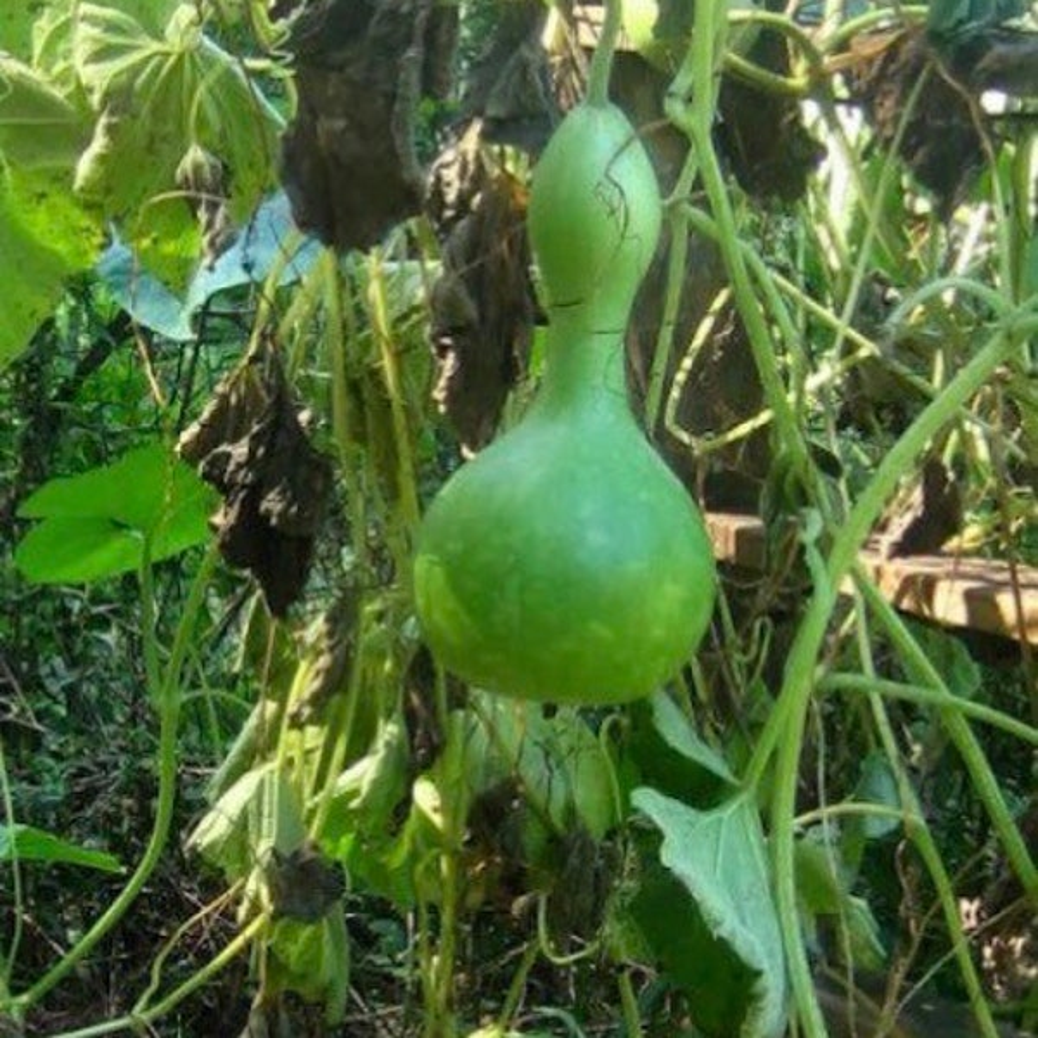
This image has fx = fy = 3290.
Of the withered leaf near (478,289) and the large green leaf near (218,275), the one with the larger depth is the large green leaf.
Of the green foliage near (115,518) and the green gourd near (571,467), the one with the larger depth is the green foliage.
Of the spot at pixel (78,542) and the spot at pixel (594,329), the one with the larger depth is the spot at pixel (78,542).
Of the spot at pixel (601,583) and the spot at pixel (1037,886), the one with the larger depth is the spot at pixel (1037,886).
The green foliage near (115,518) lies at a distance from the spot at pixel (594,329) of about 0.8 metres.
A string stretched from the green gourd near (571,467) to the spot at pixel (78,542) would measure 1.0 metres.
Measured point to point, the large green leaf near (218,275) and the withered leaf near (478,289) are 0.5 metres apart.
